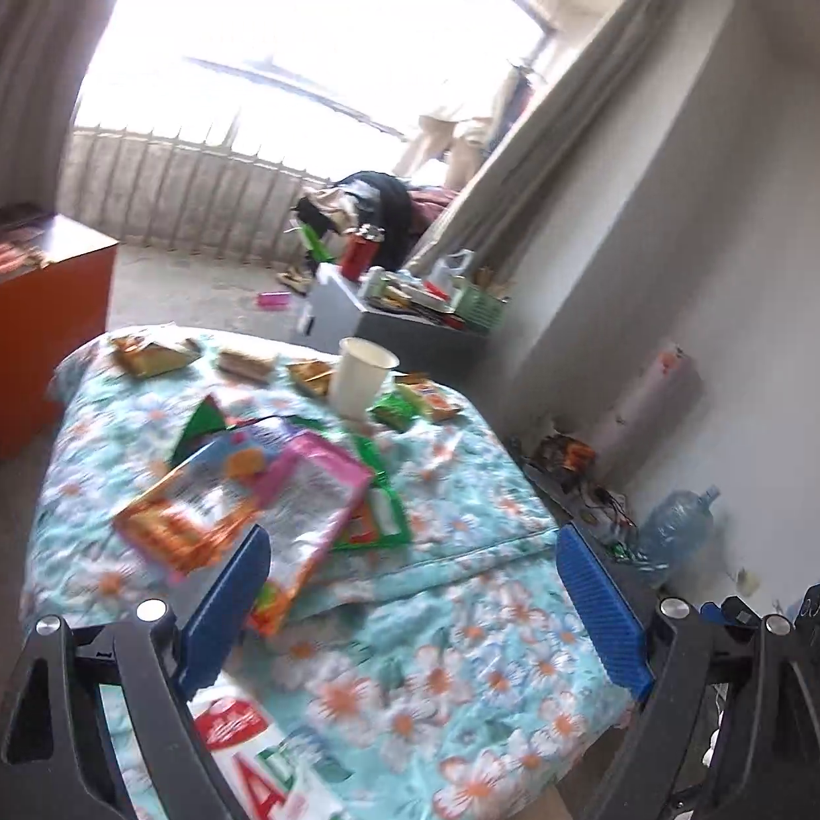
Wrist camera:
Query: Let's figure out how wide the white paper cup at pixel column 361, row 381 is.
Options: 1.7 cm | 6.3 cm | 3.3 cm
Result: 6.3 cm
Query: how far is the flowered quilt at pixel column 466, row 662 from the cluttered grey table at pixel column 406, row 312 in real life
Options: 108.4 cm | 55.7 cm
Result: 108.4 cm
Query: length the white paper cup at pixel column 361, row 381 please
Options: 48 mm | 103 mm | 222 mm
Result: 103 mm
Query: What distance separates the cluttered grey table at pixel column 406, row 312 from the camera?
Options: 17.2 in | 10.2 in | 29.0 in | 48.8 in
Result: 48.8 in
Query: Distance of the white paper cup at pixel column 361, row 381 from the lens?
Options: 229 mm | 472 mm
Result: 472 mm
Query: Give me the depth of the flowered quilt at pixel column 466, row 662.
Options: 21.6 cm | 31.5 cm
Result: 31.5 cm
